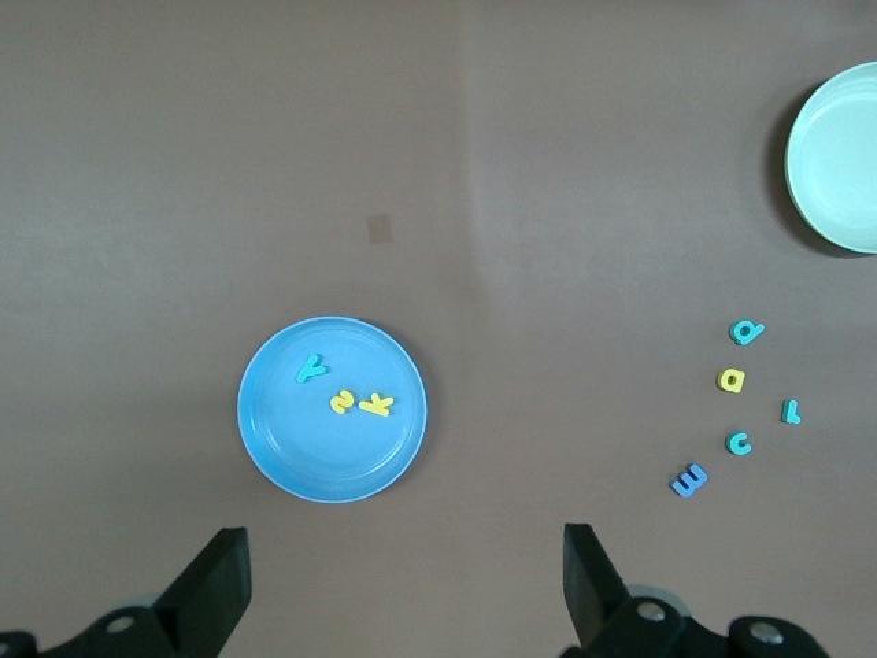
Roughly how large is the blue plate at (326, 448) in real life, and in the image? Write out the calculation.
Actual size ≈ 19.9 cm
Opposite edges: (237, 409), (426, 409)
Size in pixels = 426 - 237 = 189 px
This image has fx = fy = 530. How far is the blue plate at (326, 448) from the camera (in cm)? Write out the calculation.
Distance = focal length · actual size / size in pixels = 530 · 19.9 / 189 = 55.8 cm
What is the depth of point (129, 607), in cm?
10.9
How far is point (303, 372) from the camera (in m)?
0.569
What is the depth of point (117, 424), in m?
0.576
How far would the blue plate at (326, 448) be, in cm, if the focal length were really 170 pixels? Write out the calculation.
Distance = focal length · actual size / size in pixels = 170 · 19.9 / 189 = 17.9 cm
